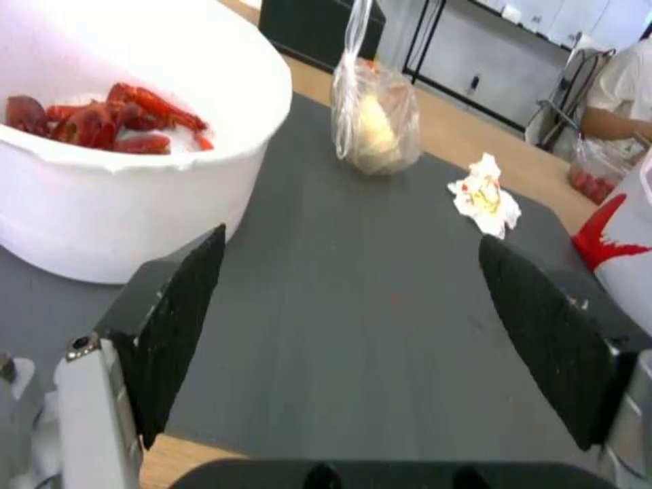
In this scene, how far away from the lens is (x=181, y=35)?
0.311 m

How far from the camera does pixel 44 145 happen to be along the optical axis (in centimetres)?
13.7

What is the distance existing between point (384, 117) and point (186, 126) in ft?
0.671

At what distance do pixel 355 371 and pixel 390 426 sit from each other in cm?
3.5

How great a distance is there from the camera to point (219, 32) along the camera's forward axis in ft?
1.004

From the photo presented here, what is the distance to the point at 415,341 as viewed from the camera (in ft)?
0.899

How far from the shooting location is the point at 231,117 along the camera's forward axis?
30.7cm

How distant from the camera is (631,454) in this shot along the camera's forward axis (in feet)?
0.230

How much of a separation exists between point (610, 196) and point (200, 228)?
534 mm

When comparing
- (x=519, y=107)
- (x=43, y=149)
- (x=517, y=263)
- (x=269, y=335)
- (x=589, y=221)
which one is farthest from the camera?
(x=519, y=107)

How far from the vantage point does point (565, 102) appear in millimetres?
2071

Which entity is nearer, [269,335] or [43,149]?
[43,149]

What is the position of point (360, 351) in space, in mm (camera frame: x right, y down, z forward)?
(28, 58, 250)

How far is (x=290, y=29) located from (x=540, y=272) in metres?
0.545

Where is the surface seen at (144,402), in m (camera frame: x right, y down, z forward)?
(-0.042, 0.027, 0.078)

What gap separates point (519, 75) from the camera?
3359 mm

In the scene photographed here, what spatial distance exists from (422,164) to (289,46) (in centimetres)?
27.1

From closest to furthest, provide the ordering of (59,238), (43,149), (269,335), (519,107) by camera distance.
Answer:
(43,149) < (59,238) < (269,335) < (519,107)

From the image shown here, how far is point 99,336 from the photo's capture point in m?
0.075

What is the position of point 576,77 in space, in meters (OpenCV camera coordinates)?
(1.578, -0.796, 2.047)

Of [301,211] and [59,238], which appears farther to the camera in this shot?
[301,211]

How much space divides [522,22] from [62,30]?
11.880ft

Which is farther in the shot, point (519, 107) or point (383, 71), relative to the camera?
point (519, 107)
